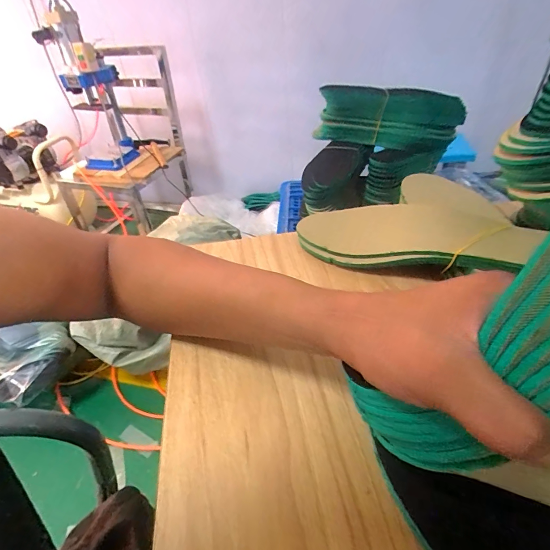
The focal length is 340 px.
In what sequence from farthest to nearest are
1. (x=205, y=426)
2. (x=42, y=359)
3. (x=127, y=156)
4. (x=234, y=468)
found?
(x=127, y=156) → (x=42, y=359) → (x=205, y=426) → (x=234, y=468)

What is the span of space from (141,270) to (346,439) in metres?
0.20

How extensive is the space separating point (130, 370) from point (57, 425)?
0.70m

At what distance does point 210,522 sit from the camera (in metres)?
0.20

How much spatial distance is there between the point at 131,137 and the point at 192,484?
1461 millimetres

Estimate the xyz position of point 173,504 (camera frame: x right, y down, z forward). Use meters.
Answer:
(-0.060, 0.136, 0.203)

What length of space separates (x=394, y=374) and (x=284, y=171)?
59.48 inches

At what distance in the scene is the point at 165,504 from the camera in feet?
0.67

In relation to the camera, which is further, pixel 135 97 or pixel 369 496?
pixel 135 97

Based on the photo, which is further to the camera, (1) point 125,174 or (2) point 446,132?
(1) point 125,174

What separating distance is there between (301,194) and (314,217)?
0.49 m

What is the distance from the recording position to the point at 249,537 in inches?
7.42

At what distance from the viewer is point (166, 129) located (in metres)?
1.47

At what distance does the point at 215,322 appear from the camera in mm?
242

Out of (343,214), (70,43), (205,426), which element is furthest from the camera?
(70,43)

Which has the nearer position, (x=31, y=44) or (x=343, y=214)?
(x=343, y=214)

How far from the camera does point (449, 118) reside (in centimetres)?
62.7

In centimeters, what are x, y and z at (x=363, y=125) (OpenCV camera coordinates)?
(18.0, -30.2, 69.6)

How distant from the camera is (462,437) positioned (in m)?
0.15

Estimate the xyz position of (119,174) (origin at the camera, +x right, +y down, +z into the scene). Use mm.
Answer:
(-568, -366, 1254)

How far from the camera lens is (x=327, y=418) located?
0.24 metres

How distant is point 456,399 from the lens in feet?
0.42

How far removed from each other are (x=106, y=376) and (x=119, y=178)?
69.5 cm
